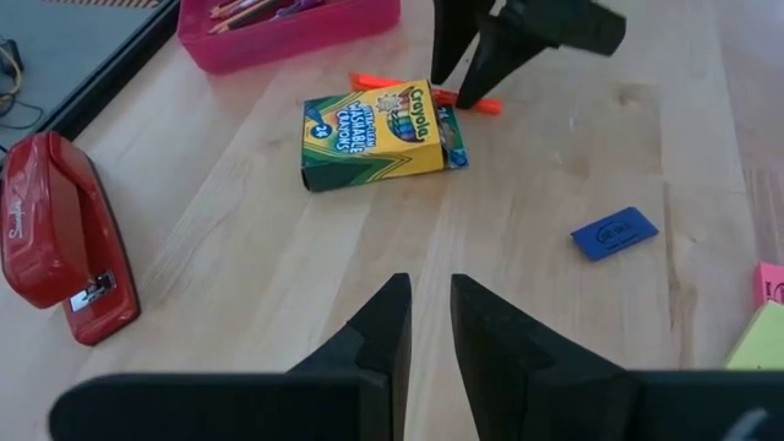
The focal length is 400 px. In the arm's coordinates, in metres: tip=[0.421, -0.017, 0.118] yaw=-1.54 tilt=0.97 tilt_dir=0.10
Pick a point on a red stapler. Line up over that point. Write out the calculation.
Red stapler: at (66, 267)
Where the gripper would land: (438, 391)
Offset right in the image ≈ -0.203 m
Offset up in the image ≈ 0.060 m
Image right, in the arm's axes = (cos(yaw), sin(yaw)) = (cos(-1.54), sin(-1.54)) = (0.031, -1.000)
Image up, in the arm's axes = (-sin(yaw), cos(yaw)) = (1.000, 0.031)
Move = offset right · image right + offset up · image up = -0.203 · (0.031, -1.000) + 0.060 · (1.000, 0.031) = (0.054, 0.205) m
New position = tip + move = (0.421, -0.017) + (0.054, 0.205) = (0.475, 0.188) m
Distance to move = √(0.054² + 0.205²) = 0.212 m
Already lined up (within 0.02 m)? 0.212 ≥ 0.02, so no
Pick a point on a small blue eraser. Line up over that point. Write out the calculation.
Small blue eraser: at (625, 228)
Where the gripper would land: (438, 391)
Offset right in the image ≈ 0.118 m
Offset up in the image ≈ 0.087 m
Image right, in the arm's axes = (cos(yaw), sin(yaw)) = (cos(-1.54), sin(-1.54)) = (0.031, -1.000)
Image up, in the arm's axes = (-sin(yaw), cos(yaw)) = (1.000, 0.031)
Move = offset right · image right + offset up · image up = 0.118 · (0.031, -1.000) + 0.087 · (1.000, 0.031) = (0.091, -0.115) m
New position = tip + move = (0.421, -0.017) + (0.091, -0.115) = (0.512, -0.132) m
Distance to move = √(0.091² + (-0.115)²) = 0.147 m
Already lined up (within 0.02 m)? 0.147 ≥ 0.02, so no
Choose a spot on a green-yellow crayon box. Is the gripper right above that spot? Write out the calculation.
Green-yellow crayon box: at (380, 135)
Where the gripper would land: (438, 391)
Offset right in the image ≈ -0.030 m
Offset up in the image ≈ 0.163 m
Image right, in the arm's axes = (cos(yaw), sin(yaw)) = (cos(-1.54), sin(-1.54)) = (0.031, -1.000)
Image up, in the arm's axes = (-sin(yaw), cos(yaw)) = (1.000, 0.031)
Move = offset right · image right + offset up · image up = -0.030 · (0.031, -1.000) + 0.163 · (1.000, 0.031) = (0.162, 0.035) m
New position = tip + move = (0.421, -0.017) + (0.162, 0.035) = (0.583, 0.018) m
Distance to move = √(0.162² + 0.035²) = 0.166 m
Lined up (within 0.02 m)? 0.166 ≥ 0.02, so no
